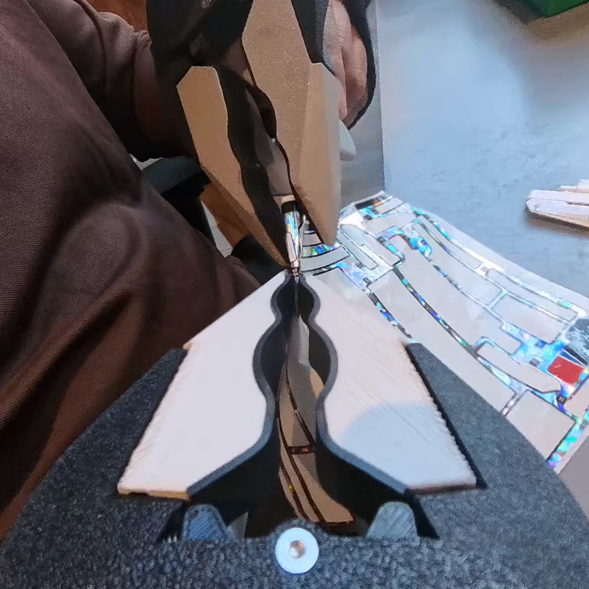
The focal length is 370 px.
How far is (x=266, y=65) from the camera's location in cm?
14.9

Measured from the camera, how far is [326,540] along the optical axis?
0.05 meters

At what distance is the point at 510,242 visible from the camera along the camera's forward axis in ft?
0.74

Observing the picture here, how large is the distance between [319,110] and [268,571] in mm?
140

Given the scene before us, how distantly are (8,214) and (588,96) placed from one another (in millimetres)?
401

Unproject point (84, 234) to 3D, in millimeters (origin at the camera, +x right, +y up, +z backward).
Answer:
(-144, 40, -259)

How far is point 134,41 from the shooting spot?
36.1 cm

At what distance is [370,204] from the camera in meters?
0.28

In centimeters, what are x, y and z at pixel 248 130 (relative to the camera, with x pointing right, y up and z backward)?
(-2.1, 7.4, -17.3)

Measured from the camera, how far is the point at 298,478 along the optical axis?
0.17m

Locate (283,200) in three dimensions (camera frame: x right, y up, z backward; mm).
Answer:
(-4, 37, -149)

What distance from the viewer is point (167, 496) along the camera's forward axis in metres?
0.06

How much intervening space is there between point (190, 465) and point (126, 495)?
0.036 ft

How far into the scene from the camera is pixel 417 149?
317 mm

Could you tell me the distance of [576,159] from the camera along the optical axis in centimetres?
24.6
